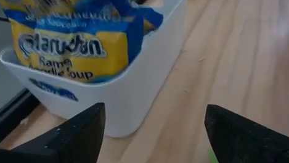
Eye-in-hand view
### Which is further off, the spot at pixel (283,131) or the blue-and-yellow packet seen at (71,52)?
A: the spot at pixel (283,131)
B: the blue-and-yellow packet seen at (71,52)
A

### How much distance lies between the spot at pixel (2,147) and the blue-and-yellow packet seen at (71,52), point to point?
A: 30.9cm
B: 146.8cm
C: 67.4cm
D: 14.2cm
D

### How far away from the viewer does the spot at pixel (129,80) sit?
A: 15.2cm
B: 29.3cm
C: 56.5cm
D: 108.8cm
A

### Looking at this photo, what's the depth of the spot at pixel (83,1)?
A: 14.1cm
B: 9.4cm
A

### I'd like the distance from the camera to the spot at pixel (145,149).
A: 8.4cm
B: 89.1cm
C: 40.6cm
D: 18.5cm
D

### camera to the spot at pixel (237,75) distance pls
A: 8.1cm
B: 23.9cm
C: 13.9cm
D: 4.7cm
B

